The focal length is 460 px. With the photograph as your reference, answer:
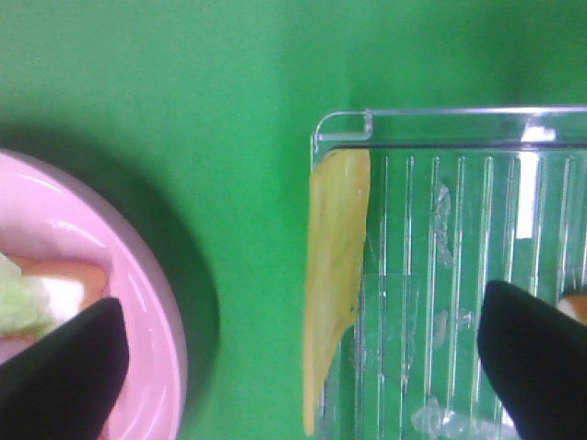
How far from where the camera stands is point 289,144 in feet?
0.712

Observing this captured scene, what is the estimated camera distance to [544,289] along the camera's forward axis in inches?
8.51

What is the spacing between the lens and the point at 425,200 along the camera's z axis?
0.215 metres

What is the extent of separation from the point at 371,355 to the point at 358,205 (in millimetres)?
85

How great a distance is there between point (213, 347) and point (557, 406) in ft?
0.609

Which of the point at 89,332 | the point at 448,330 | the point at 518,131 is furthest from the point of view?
the point at 448,330

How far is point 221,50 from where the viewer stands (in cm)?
21.1

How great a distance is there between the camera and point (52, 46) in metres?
0.222

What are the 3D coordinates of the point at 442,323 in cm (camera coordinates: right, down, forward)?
(7.2, 5.0, 22.7)

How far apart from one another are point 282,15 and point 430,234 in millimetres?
121

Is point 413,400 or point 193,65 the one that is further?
point 413,400

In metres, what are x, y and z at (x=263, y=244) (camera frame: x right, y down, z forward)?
(-0.015, 0.012, 0.231)

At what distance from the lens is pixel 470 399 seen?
232mm

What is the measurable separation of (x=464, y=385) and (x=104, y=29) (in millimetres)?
244

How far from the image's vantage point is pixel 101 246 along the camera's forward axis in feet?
0.779

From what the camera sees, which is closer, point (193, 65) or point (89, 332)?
point (89, 332)

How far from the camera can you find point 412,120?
209mm

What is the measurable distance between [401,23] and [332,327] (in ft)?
0.435

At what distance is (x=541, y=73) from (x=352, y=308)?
5.24 inches

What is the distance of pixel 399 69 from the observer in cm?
20.4

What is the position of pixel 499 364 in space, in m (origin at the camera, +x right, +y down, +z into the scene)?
(0.049, 0.034, 0.112)

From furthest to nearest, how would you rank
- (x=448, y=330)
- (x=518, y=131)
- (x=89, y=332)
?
(x=448, y=330)
(x=518, y=131)
(x=89, y=332)
